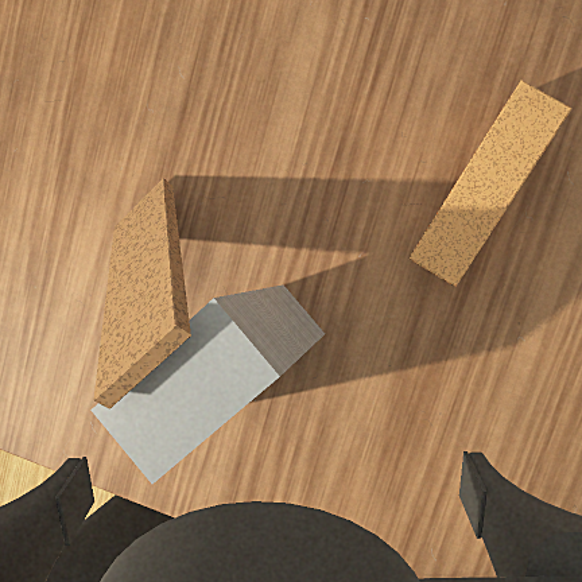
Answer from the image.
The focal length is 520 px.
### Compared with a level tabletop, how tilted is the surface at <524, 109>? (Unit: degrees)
0

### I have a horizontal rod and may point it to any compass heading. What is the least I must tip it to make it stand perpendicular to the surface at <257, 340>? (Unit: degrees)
1

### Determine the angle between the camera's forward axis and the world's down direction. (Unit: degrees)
12

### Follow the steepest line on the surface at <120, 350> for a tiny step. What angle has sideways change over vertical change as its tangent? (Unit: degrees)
37

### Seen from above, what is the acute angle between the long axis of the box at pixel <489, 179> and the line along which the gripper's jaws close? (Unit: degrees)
58

